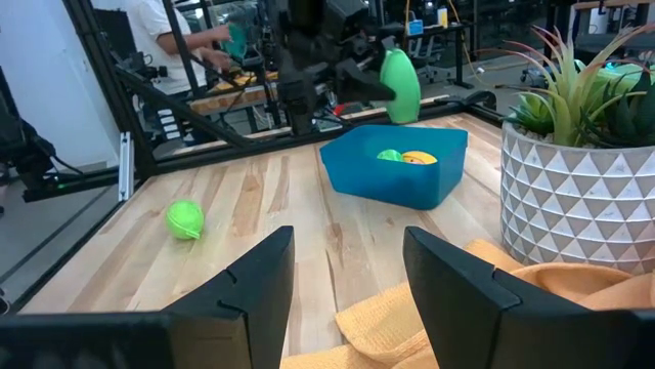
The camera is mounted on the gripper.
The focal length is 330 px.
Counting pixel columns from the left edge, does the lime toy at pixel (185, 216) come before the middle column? Yes
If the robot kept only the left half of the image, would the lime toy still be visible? Yes
